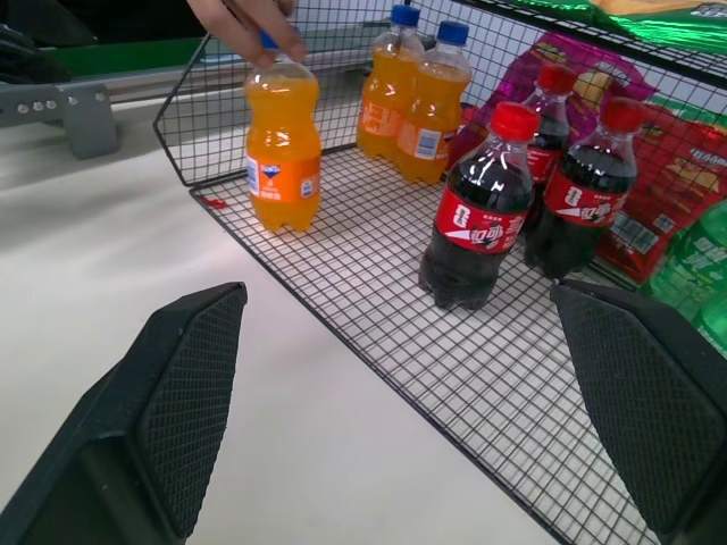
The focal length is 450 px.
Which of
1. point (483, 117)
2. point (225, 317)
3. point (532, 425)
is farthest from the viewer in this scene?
point (483, 117)

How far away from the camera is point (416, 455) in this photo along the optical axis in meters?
0.26

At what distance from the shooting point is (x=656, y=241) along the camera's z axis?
0.43 meters

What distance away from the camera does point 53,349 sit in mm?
275

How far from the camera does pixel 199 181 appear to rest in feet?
1.44

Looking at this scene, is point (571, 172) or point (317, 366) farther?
point (571, 172)

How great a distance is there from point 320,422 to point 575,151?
0.28 m

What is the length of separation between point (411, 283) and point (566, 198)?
14.2cm

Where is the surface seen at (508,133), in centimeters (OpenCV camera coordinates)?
(9.4, -8.6, 28.1)

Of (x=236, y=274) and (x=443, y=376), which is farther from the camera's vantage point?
(x=236, y=274)

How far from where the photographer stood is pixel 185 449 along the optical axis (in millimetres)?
70

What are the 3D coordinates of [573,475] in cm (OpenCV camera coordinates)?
(12.8, 12.3, 26.6)

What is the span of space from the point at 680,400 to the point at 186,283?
1.061ft

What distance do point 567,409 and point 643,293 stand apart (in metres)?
0.14

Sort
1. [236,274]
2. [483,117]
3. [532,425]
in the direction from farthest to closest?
1. [483,117]
2. [236,274]
3. [532,425]

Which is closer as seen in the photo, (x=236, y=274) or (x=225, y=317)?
(x=225, y=317)

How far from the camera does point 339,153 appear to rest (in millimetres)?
531

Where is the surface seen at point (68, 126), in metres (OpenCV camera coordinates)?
(-0.269, -0.133, 0.412)

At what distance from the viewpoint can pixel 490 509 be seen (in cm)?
24.3

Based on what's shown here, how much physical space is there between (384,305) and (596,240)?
0.19 meters

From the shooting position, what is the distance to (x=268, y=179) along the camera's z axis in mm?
358

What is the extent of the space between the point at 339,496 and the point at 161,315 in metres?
0.20

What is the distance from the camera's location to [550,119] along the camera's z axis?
0.38 meters
